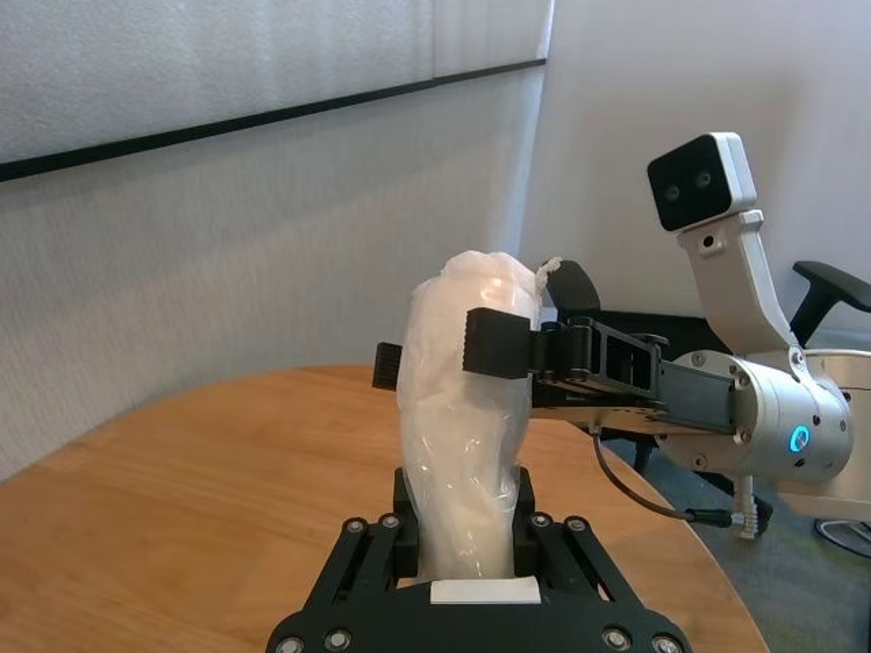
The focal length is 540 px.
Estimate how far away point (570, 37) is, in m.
1.051
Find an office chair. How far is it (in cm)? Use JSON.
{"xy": [833, 286], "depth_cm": 92.5}
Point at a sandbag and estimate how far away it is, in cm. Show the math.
Pixel: (468, 423)
Endpoints: (399, 408), (527, 422)
Size in pixels = sqrt((527 - 399)^2 + (422 - 408)^2) = 129 px
Real size ≈ 3.9 cm
Distance = focal length * real size / size in pixels = 540 * 3.9 / 129 = 16.3 cm
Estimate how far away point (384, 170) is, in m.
0.776
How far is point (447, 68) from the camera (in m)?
0.805
